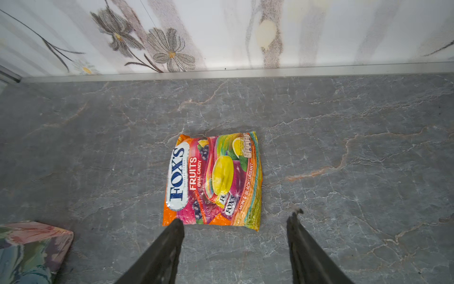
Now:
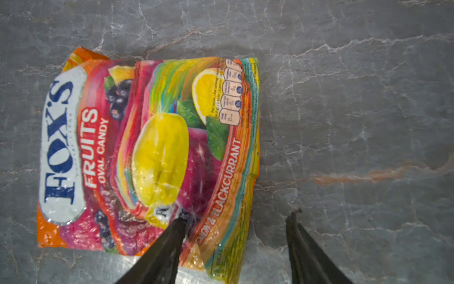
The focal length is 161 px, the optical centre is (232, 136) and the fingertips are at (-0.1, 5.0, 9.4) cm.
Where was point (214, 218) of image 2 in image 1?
[245, 195]
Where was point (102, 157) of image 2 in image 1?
[199, 175]
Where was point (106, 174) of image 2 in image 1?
[201, 182]
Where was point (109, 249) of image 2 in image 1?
[198, 220]
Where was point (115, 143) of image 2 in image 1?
[205, 169]
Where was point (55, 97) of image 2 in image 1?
[176, 154]
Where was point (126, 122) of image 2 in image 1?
[208, 160]
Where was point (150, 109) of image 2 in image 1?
[217, 155]
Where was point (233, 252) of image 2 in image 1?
[256, 211]
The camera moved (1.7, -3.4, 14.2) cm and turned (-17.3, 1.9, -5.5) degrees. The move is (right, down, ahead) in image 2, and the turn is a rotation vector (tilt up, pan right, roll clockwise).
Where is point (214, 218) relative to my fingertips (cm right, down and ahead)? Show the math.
In image 1: (245, 195)
Lens distortion: small
With the camera's turn undone = (245, 195) rotated by (17.3, -1.9, 5.5) degrees = (236, 145)
Disparity in y = 145 - 218 = -73 px
Pixels from centre = 145 - 136 = 9 px
Depth = (focal length · move down - pixels from centre · move ahead) / disparity = (161 · (-3.4) - 9 · 14.2) / (-73) = (-547.4 - 127.8) / (-73) = -675.2 / (-73) = 9.2 cm
Right of the camera ≈ -1.1 cm
Down from the camera ≈ 4.4 cm
Offset = (right, down, depth) - fingertips = (-1.1, 4.4, 9.2) - (-0.1, 5.0, 9.4) = (-1.0, -0.6, -0.2) cm
Between the fingers? yes
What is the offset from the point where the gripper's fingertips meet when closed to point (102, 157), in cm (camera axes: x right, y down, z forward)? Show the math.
In image 1: (199, 175)
Lens distortion: small
With the camera's turn undone = (199, 175) rotated by (17.3, -1.9, 5.5) degrees = (193, 122)
Disparity in x = 193 - 102 = 91 px
Pixels from centre = 193 - 232 = -39 px
Depth = (focal length · move right - pixels from centre · move ahead) / disparity = (161 · 1.7 - (-39) · 14.2) / 91 = (273.7 - (-553.8)) / 91 = 827.5 / 91 = 9.1 cm
Right of the camera = (x - centre x) · depth / focal length = (102 - 232) · 9.1 / 161 = -7.3 cm
Down from the camera = (y - centre y) · depth / focal length = (157 - 136) · 9.1 / 161 = 1.2 cm
Offset = (right, down, depth) - fingertips = (-7.3, 1.2, 9.1) - (-0.1, 5.0, 9.4) = (-7.2, -3.8, -0.3) cm
Between the fingers? no
